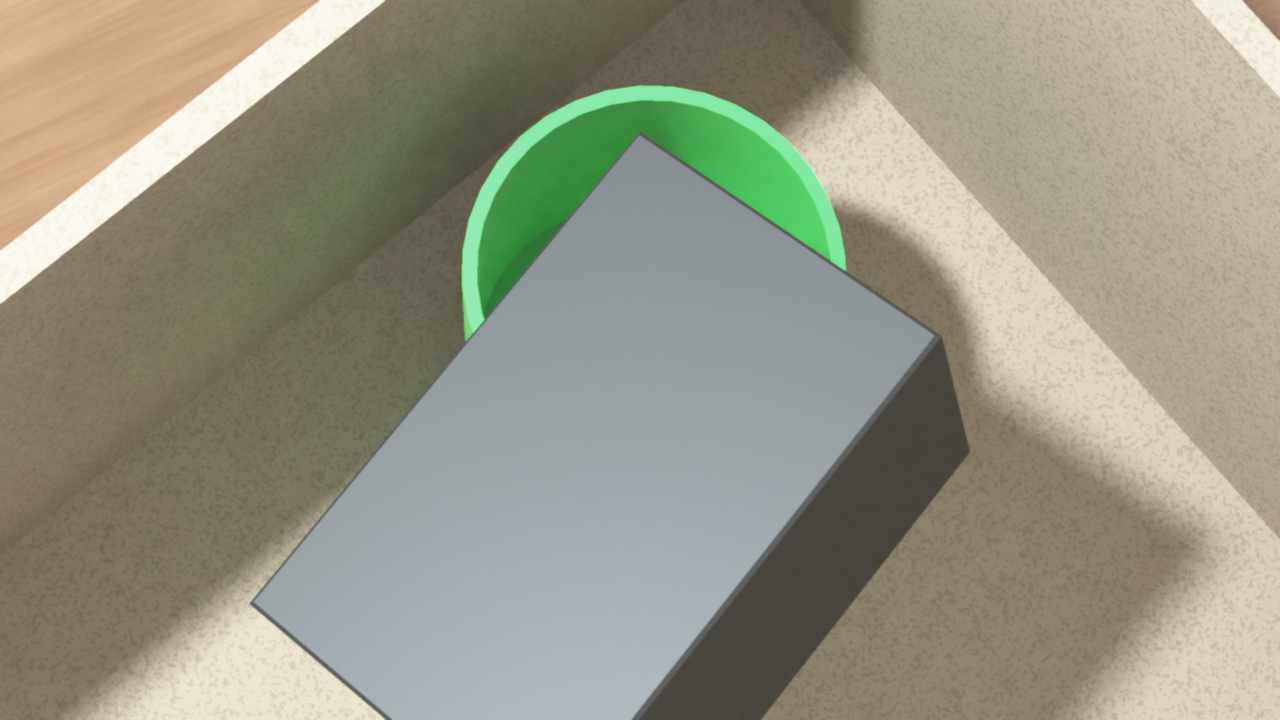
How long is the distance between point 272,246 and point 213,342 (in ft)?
0.143

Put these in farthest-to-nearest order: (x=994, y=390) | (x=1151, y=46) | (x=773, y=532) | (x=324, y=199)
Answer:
1. (x=994, y=390)
2. (x=324, y=199)
3. (x=1151, y=46)
4. (x=773, y=532)

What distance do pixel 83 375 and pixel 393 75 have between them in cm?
9.1

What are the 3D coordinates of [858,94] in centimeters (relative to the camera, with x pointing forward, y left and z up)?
(58.2, -5.6, 6.8)

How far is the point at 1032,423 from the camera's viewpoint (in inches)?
22.42

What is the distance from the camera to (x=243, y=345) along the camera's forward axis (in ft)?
1.795

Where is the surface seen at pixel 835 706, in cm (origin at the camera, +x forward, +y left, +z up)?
(55.4, -4.8, -8.5)

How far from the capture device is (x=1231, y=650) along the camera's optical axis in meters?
0.563

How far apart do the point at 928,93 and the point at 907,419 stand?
17.9 cm

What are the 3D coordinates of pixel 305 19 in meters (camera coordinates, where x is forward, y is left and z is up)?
(0.402, 0.059, 0.060)

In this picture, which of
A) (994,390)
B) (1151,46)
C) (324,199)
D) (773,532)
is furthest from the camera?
(994,390)

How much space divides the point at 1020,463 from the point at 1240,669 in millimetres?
74

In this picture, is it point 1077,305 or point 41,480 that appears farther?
point 1077,305

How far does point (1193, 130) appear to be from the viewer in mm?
450

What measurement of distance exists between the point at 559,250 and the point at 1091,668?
22.4cm

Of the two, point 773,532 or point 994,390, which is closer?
point 773,532

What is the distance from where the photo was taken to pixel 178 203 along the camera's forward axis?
16.36 inches

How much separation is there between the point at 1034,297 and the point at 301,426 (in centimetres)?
18.7

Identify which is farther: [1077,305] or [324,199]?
[1077,305]

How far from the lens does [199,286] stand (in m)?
0.474

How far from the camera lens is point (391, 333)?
0.563m

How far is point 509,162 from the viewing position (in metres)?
0.471

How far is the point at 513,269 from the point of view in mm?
563
